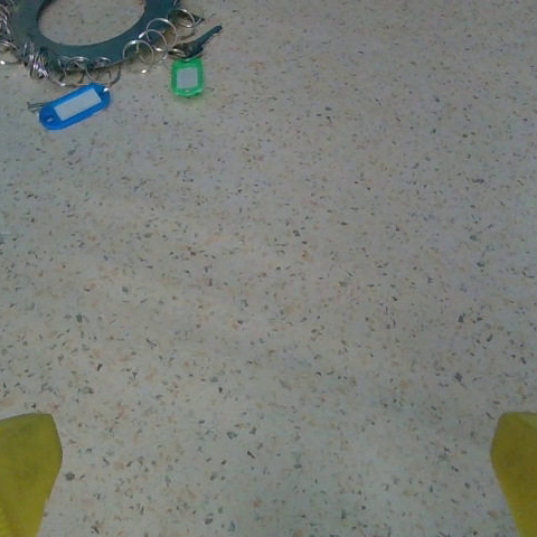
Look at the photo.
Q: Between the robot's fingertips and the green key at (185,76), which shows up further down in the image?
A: the robot's fingertips
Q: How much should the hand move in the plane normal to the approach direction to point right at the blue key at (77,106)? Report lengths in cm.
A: 13.1 left, 4.3 up
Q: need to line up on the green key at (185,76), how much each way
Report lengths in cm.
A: 6.1 left, 6.0 up
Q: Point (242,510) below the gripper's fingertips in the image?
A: yes
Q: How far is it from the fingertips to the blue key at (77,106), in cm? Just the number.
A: 28.0
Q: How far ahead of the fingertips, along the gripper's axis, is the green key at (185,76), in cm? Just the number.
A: 27.0
